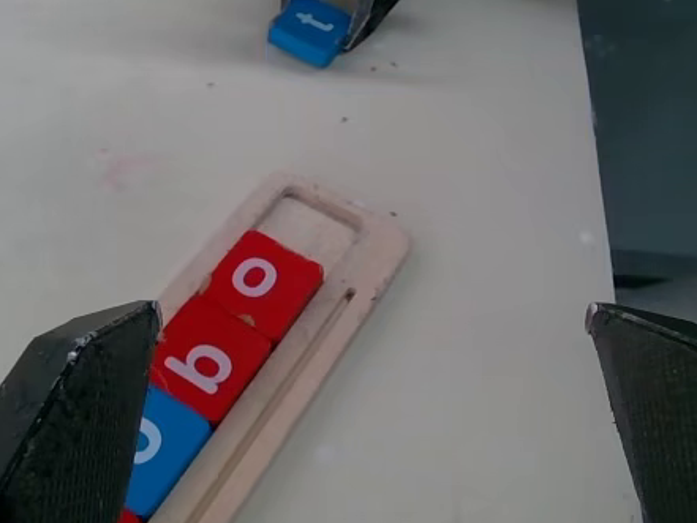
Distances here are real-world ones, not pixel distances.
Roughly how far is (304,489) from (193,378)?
0.046 m

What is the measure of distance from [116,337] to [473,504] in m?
0.134

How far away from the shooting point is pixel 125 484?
0.085m

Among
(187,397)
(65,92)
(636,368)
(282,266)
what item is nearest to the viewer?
(636,368)

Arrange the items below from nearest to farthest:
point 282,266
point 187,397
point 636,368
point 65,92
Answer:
point 636,368, point 187,397, point 282,266, point 65,92

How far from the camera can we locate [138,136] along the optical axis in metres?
0.247

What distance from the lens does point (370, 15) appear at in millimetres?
277

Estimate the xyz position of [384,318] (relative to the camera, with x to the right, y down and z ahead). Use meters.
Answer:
(0.012, 0.019, 0.213)

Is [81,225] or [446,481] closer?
[446,481]

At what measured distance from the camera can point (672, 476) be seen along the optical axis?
8.1cm

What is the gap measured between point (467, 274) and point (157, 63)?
0.529ft

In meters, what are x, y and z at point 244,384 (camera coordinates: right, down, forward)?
(-0.031, 0.037, 0.186)

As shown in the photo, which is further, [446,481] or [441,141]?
[441,141]

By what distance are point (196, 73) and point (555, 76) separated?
0.531 ft

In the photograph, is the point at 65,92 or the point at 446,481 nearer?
the point at 446,481

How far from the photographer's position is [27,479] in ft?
0.195

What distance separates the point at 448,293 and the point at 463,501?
2.80 inches

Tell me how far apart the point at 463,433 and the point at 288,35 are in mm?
185

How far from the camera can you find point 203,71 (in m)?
0.270

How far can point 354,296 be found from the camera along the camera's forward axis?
214 millimetres

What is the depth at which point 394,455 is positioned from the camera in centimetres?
18.7

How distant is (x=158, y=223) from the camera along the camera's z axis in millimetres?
225

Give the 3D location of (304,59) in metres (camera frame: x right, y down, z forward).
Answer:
(-0.020, -0.090, 0.279)
